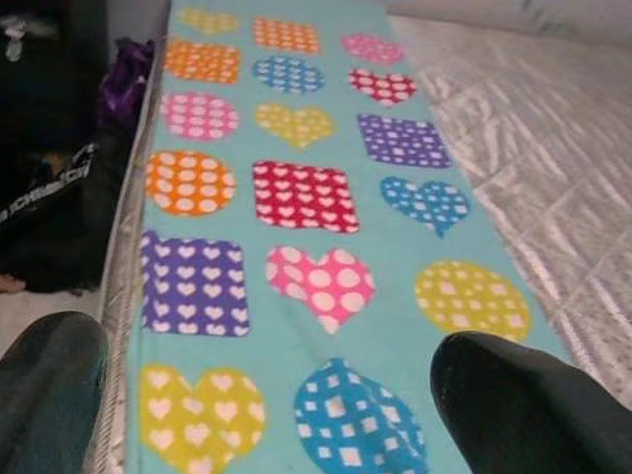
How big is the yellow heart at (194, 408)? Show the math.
Real span ≈ 12.3 cm
Opposite edges: (147, 366), (245, 453)
Span in the image = √((245 - 147)² + (453 - 366)²) = 131 px
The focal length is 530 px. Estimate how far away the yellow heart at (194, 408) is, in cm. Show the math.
Depth = focal length · real span / span in the image = 530 · 12.3 / 131 = 49.8 cm
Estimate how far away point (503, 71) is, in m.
1.117
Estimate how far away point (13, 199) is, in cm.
106.9
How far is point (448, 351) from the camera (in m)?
0.098
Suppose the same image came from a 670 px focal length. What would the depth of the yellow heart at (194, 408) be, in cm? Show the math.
Depth = focal length · real span / span in the image = 670 · 12.3 / 131 = 62.9 cm
